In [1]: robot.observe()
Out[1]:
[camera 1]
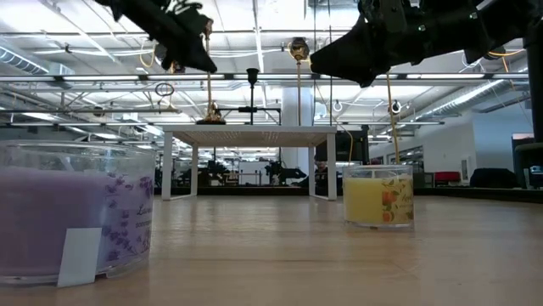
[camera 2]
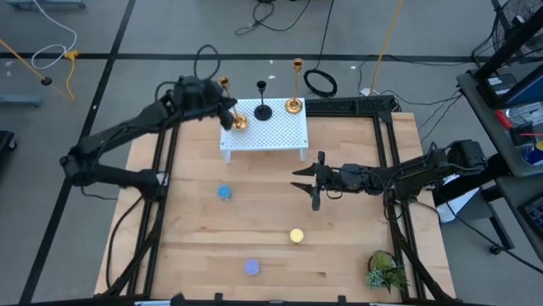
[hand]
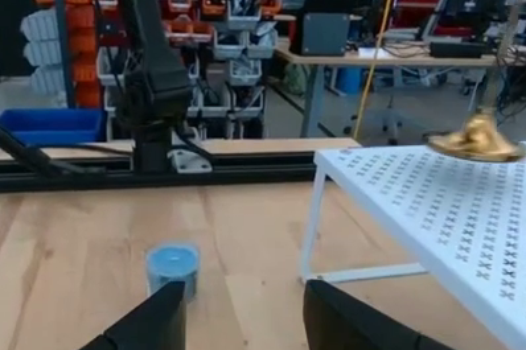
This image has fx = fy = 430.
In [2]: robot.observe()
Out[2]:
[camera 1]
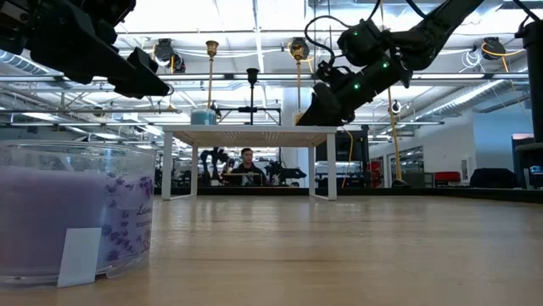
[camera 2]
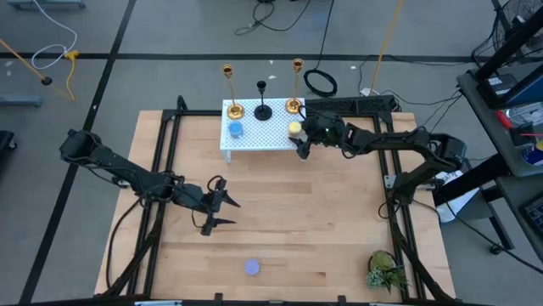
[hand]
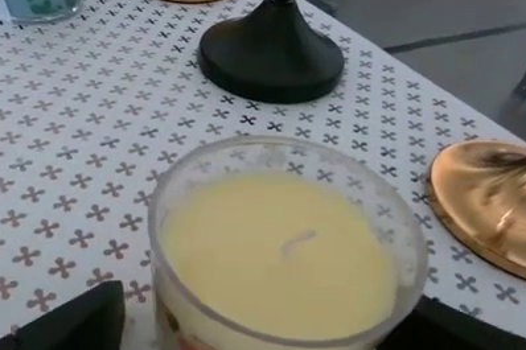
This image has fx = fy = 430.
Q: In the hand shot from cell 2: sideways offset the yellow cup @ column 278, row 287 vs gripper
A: Right 0.3 centimetres.
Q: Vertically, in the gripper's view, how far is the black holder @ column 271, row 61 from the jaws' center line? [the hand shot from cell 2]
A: Up 5.6 centimetres.
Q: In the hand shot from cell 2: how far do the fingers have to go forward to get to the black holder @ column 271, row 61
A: Approx. 9.8 centimetres.
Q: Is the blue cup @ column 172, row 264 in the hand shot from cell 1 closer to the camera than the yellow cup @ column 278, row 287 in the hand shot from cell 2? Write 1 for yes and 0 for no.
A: 0
